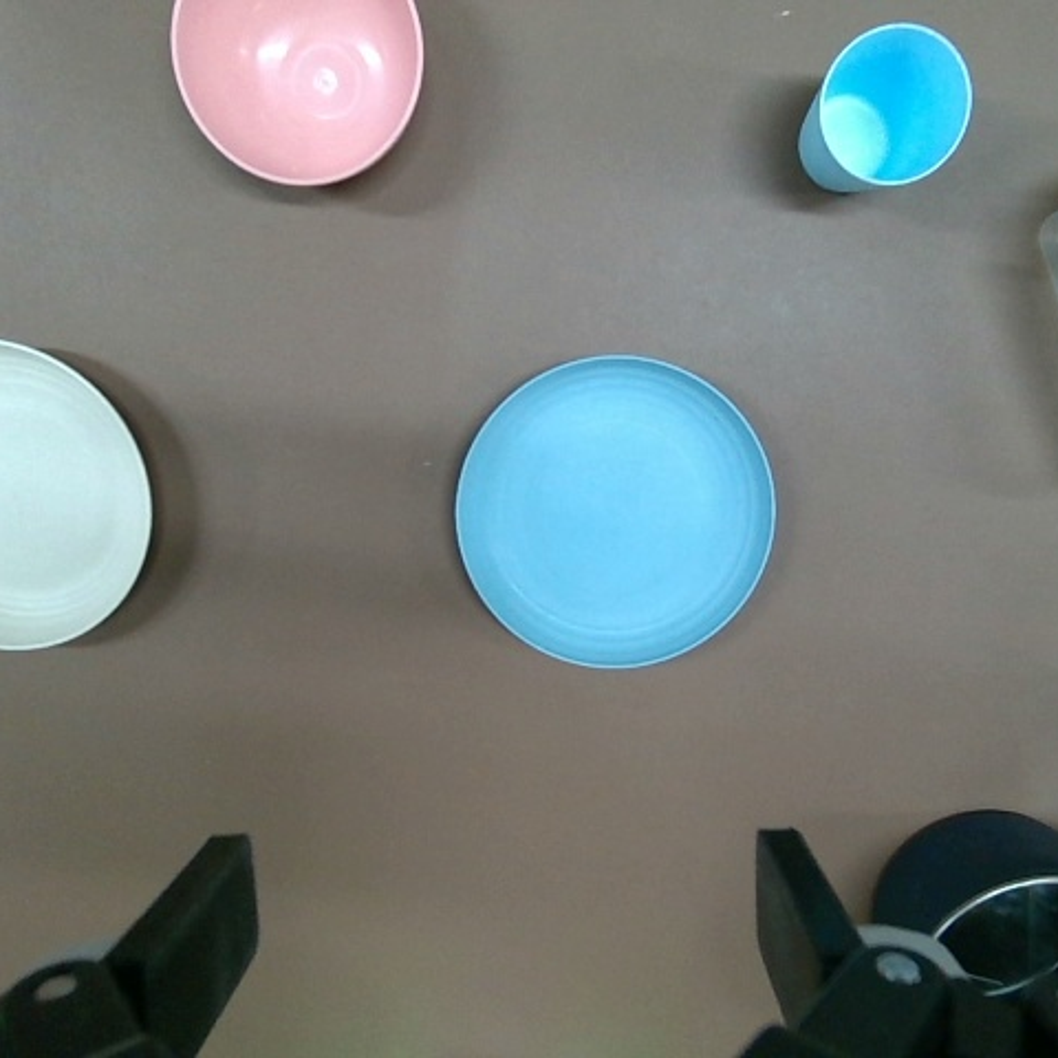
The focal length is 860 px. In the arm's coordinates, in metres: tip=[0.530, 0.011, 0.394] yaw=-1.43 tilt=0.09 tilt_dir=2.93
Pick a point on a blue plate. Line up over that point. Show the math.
Blue plate: at (616, 494)
Spot straight below the gripper: (561, 501)
Error right in the picture ≈ 0.035 m
Error up in the picture ≈ 0.004 m
Picture right, in the arm's axes = (cos(yaw), sin(yaw)) = (cos(-1.43), sin(-1.43)) = (0.140, -0.990)
Picture up, in the arm's axes = (-sin(yaw), cos(yaw)) = (0.990, 0.140)
Move = error right × picture right + error up × picture up = 0.035 × (0.140, -0.990) + 0.004 × (0.990, 0.140) = (0.009, -0.034) m
New position = tip + move = (0.530, 0.011) + (0.009, -0.034) = (0.539, -0.023) m
Length of the move = √(0.009² + (-0.034)²) = 0.035 m
Already lined up (within 0.02 m)? 0.035 ≥ 0.02, so no
